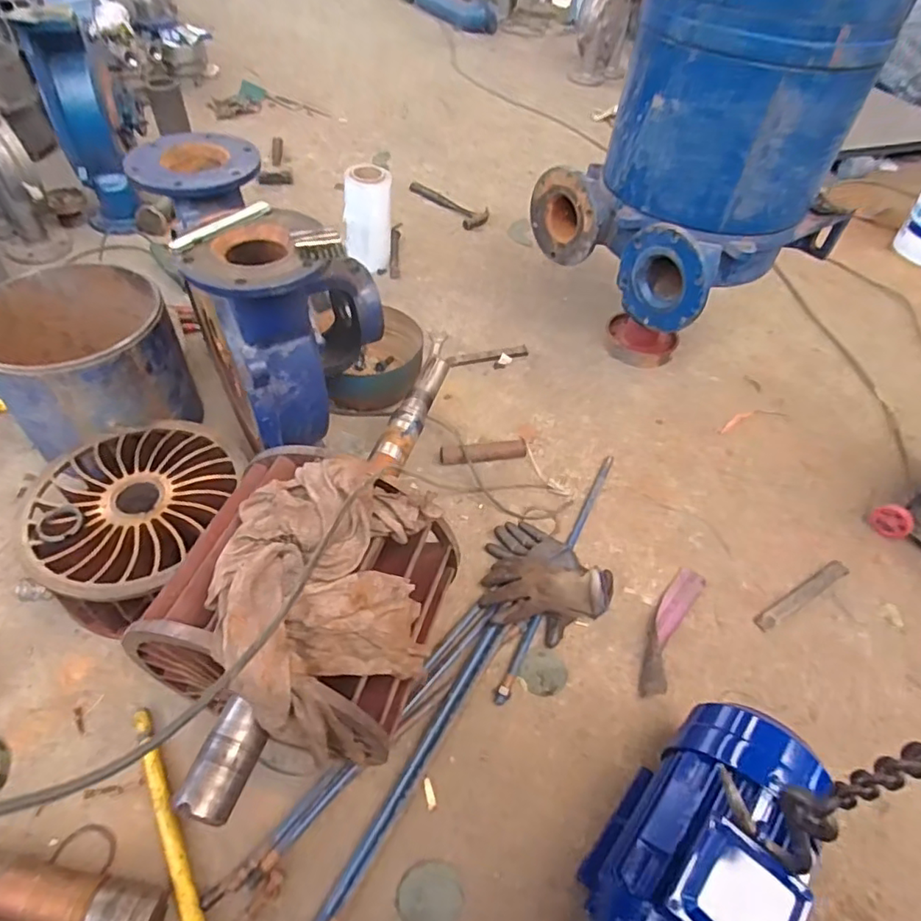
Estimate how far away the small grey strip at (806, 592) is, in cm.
103.2
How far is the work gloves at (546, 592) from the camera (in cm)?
98.3
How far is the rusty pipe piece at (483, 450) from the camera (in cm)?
118.6
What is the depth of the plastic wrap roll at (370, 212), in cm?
154.5
